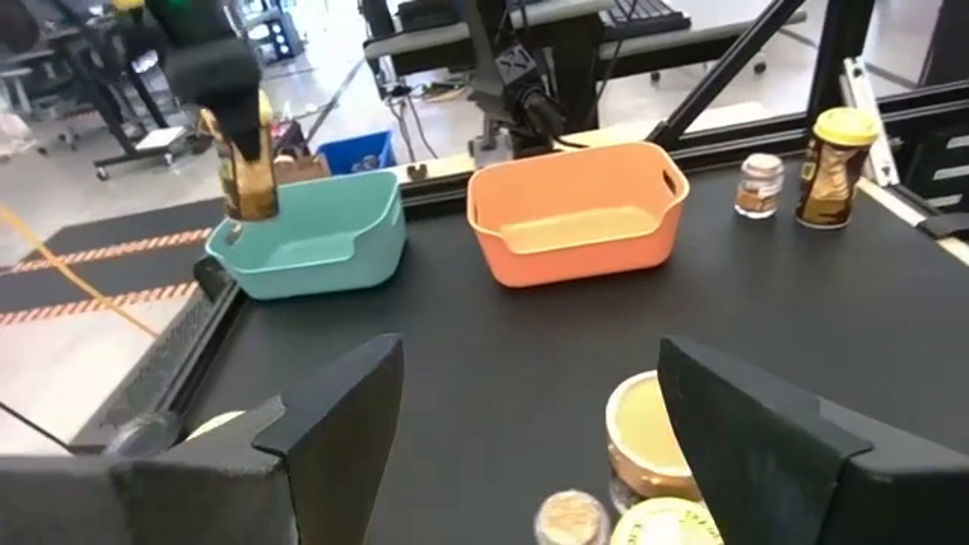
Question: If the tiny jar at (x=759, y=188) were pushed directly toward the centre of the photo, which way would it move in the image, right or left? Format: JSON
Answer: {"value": "left"}

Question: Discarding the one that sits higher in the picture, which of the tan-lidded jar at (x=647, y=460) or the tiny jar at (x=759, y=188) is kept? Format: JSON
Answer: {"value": "the tan-lidded jar"}

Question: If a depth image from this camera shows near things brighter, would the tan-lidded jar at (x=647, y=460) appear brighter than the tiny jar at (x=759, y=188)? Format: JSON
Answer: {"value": "yes"}

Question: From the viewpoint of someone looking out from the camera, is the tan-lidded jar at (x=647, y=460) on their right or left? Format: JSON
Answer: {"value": "right"}

